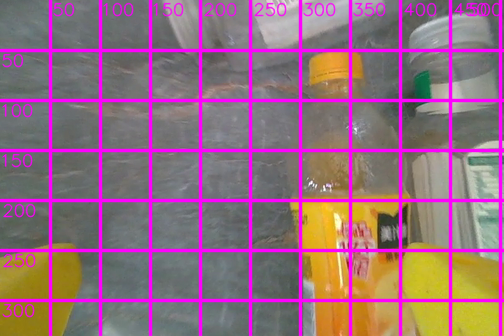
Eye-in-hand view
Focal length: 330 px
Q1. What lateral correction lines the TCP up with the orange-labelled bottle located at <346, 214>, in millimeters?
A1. 51 millimetres right

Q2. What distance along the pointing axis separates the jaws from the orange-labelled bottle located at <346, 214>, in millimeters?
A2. approx. 54 millimetres

